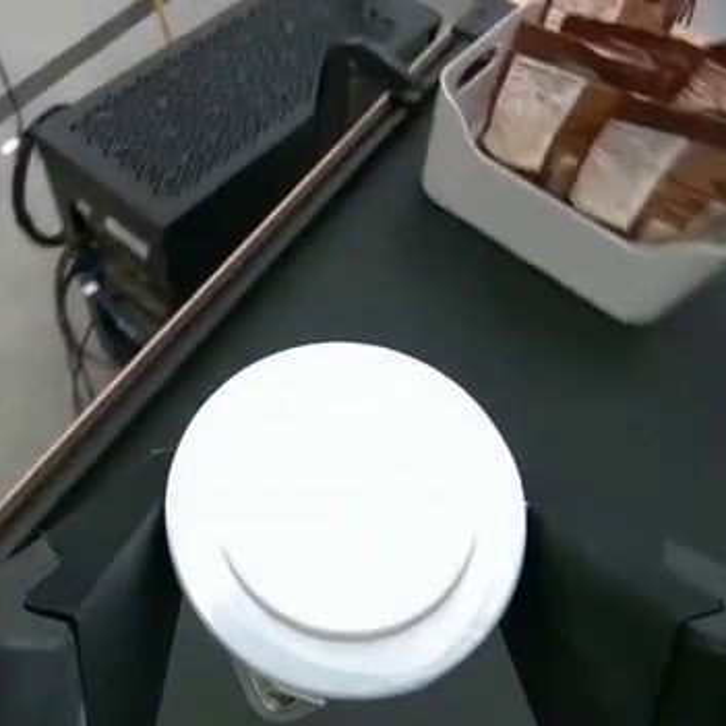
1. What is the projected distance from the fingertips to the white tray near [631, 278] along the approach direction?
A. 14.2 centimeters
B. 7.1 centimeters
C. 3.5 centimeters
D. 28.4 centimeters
D.
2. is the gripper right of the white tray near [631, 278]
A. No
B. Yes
A.
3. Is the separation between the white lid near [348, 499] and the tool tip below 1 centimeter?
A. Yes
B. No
B.
